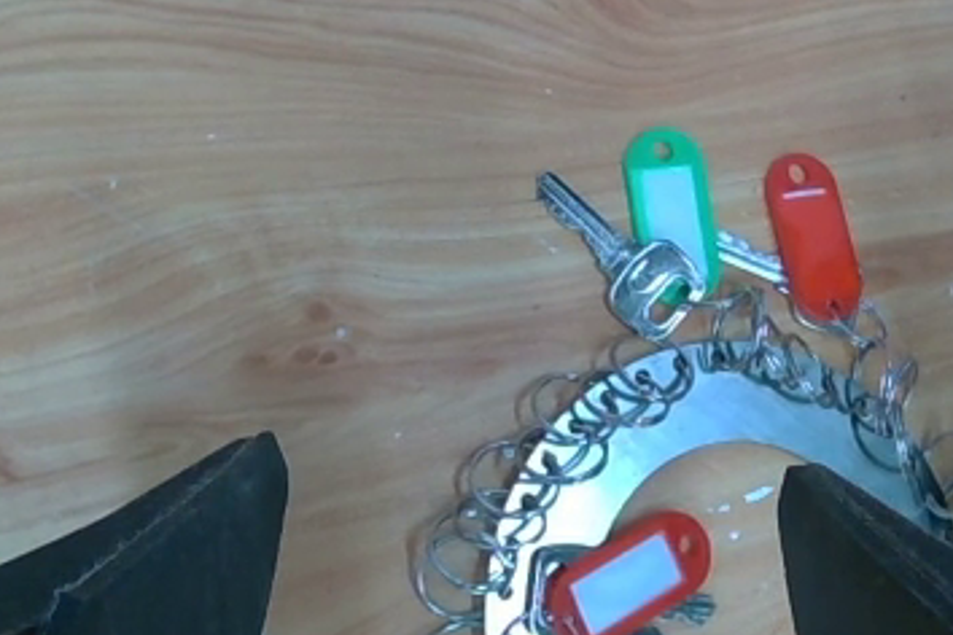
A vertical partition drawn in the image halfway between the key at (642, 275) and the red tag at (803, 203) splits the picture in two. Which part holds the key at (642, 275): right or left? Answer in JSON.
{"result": "left"}
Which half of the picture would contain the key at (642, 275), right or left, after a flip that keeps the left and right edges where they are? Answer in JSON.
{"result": "right"}
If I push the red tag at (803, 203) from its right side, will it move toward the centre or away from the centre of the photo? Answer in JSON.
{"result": "toward the centre"}
